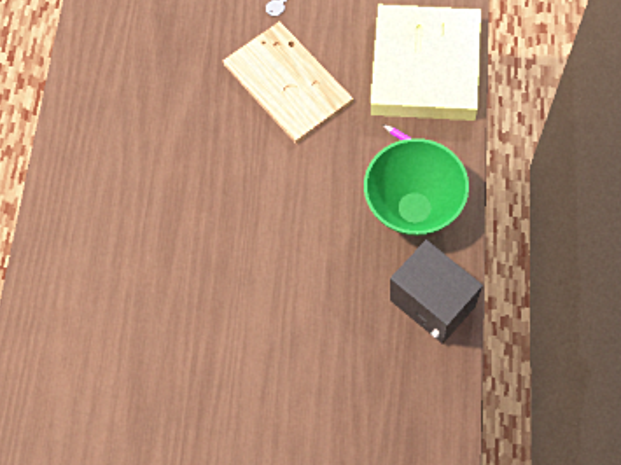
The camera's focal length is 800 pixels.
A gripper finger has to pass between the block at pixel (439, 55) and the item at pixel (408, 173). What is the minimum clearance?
Around 8 cm
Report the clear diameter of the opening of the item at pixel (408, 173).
Around 13 cm
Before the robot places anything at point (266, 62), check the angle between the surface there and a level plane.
Around 0 degrees
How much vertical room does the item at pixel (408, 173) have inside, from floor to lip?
Around 7 cm
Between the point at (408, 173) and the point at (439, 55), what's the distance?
Around 19 cm
